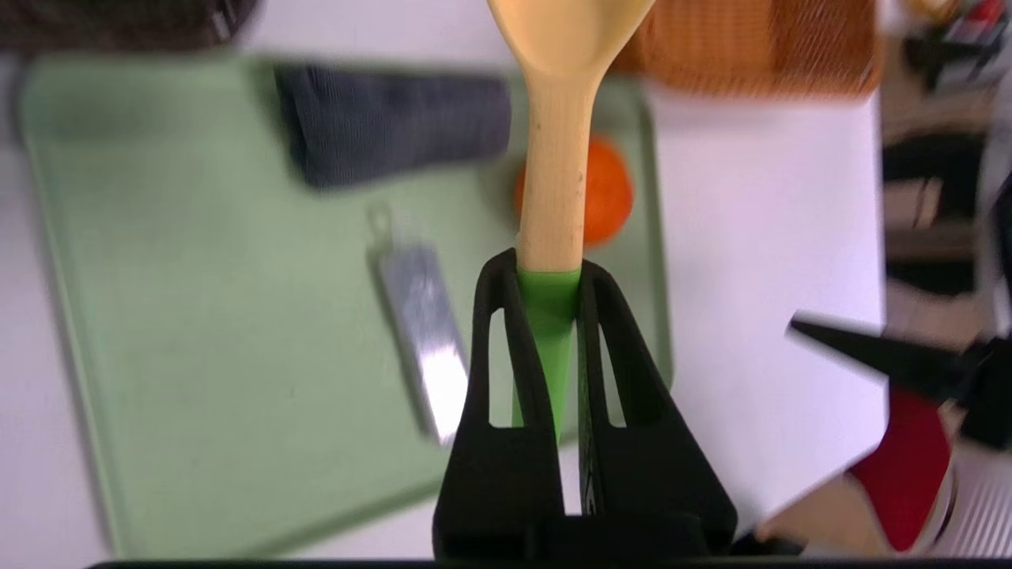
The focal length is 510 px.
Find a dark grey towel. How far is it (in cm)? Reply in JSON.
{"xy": [377, 123], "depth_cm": 25.2}
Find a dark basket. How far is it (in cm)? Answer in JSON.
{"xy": [160, 36], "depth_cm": 17.0}
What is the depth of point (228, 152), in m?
0.27
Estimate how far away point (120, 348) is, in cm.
24.6
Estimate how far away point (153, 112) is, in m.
0.25
